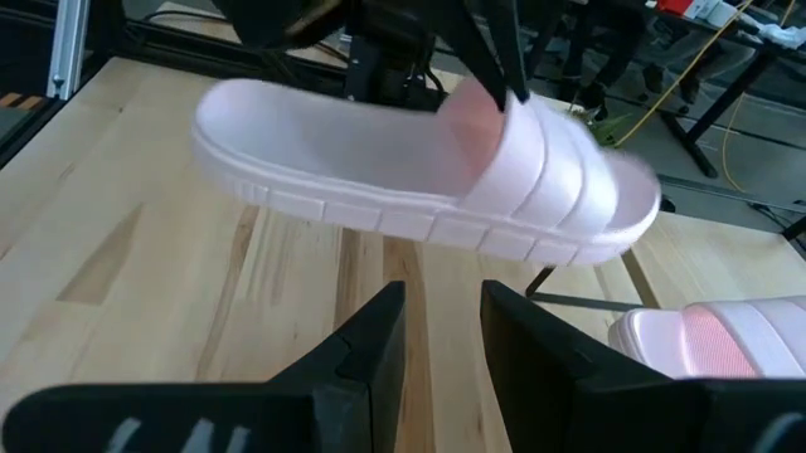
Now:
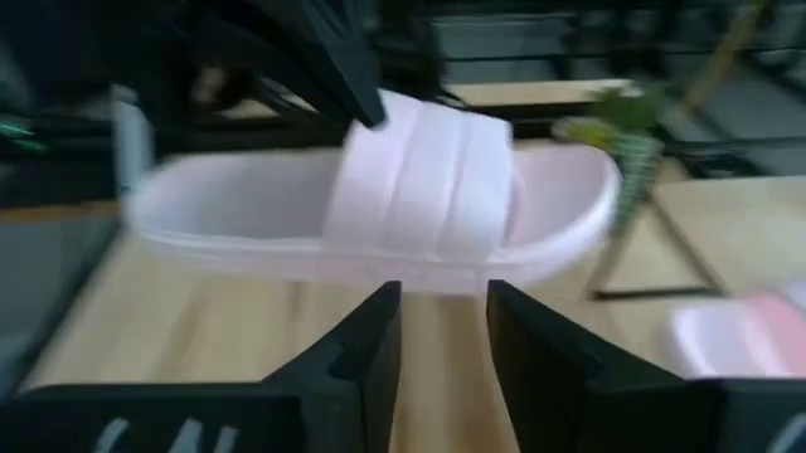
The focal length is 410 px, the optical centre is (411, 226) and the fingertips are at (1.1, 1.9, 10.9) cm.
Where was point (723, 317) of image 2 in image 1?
[661, 324]
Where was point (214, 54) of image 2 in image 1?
out of view
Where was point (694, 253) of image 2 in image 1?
[635, 270]
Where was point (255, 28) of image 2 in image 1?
out of view
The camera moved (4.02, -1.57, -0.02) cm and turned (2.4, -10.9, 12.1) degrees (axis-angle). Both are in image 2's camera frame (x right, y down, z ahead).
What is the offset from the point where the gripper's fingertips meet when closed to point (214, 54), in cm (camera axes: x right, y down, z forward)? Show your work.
Same point in image 1: out of view, so can't triangulate
Depth by eye ≈ 16.4 cm
Right of the camera ≈ -8.0 cm
Down from the camera ≈ -7.0 cm
Offset = (right, down, depth) - fingertips = (-8.0, -7.0, 16.4) - (1.1, 1.9, 10.9) = (-9.1, -8.9, 5.5) cm
Between the fingers? no
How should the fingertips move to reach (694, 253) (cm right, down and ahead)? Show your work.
Same point in image 1: (635, 270)
Lens distortion: small
Corrected for the turn = (635, 270) rotated by (-2.4, 10.9, -12.1) degrees = (757, 231)
Disparity in x = 757 - 694 = 63 px
Pixels from centre = 757 - 411 = 346 px
Depth = (focal length * move right - pixels from centre * move ahead) / disparity = (410 * 4.02 - 346 * (-0.02)) / 63 = (1648.2 - (-6.92)) / 63 = 1655.12 / 63 = 26.3 cm
Right of the camera ≈ 18.4 cm
Down from the camera ≈ 1.7 cm
Offset = (right, down, depth) - fingertips = (18.4, 1.7, 26.3) - (1.1, 1.9, 10.9) = (17.3, -0.2, 15.4) cm
Between the fingers? no
